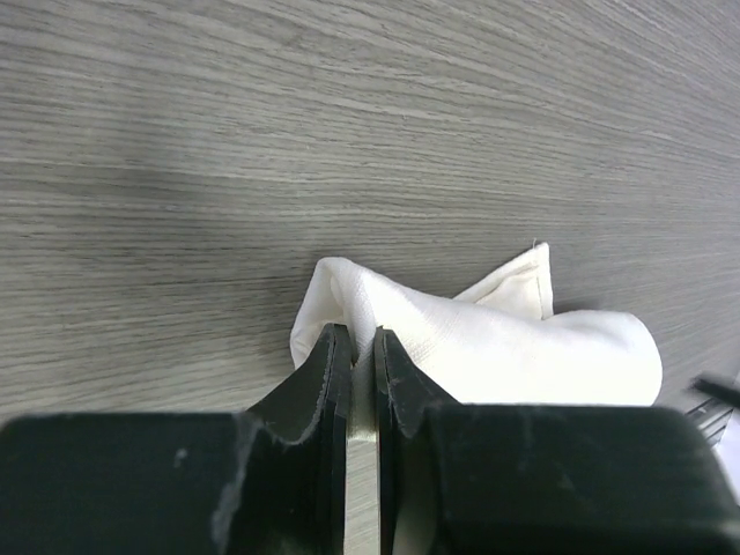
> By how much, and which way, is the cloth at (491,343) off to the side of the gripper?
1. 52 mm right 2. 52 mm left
1.
